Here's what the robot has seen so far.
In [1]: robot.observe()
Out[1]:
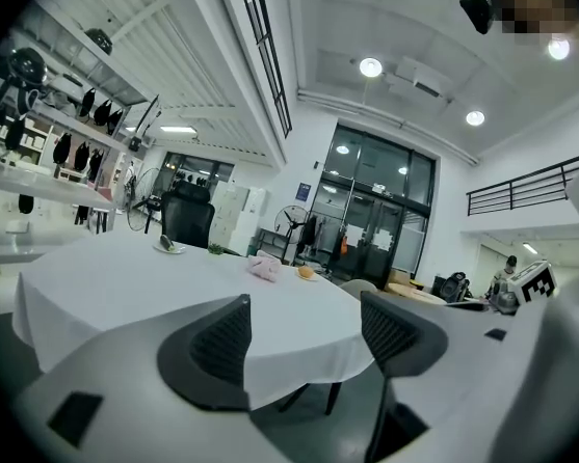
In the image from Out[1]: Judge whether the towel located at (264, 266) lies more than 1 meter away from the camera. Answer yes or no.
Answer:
no
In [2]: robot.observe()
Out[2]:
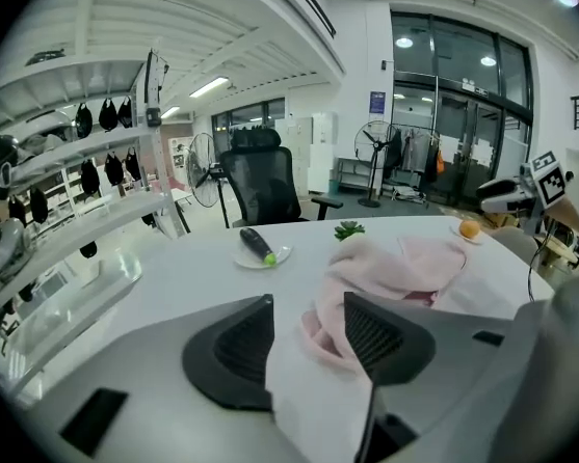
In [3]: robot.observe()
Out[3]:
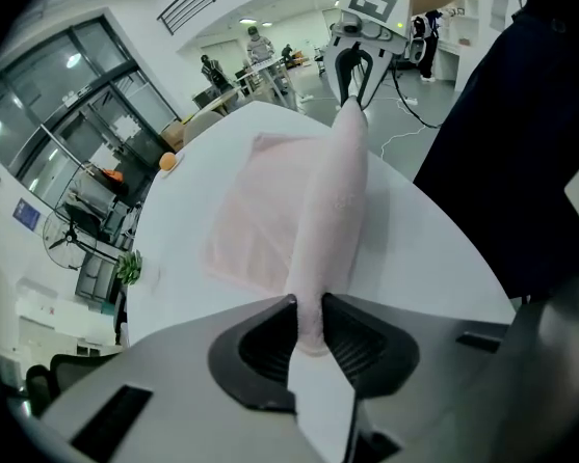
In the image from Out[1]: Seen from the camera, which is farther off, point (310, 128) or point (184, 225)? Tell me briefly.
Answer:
point (310, 128)
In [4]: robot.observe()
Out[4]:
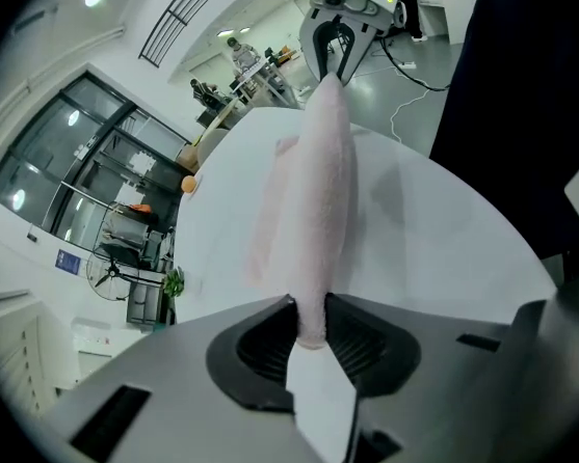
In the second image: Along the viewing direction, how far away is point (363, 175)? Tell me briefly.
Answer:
About 2.87 meters from the camera.
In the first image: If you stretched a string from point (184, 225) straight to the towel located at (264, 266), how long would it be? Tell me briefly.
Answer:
Somewhere around 0.98 meters.
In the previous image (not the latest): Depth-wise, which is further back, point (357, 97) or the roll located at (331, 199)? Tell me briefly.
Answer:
Point (357, 97) is deeper.
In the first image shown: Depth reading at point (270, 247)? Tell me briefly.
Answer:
3.80 meters or so.
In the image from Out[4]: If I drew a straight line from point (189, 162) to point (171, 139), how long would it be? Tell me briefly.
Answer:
Roughly 1.06 meters.
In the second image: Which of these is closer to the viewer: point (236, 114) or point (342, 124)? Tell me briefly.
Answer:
Point (342, 124) is nearer.
